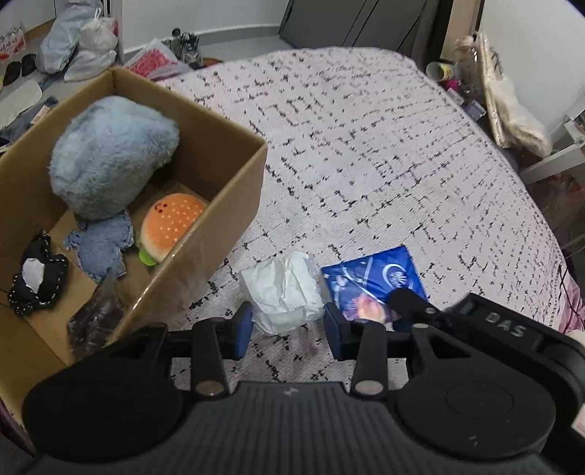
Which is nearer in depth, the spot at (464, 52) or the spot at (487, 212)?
the spot at (487, 212)
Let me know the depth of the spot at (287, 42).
It's 126.9 cm away.
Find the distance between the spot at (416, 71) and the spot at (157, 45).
About 95.0 cm apart.
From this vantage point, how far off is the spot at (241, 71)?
I'd say 30.1 cm.
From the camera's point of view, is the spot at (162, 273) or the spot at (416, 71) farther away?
The spot at (416, 71) is deeper.
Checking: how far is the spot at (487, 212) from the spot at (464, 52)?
About 61.8 cm, straight-line.
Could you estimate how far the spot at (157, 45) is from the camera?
Looks like 76.9 cm.
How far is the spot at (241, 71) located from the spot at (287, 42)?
~135.0 cm
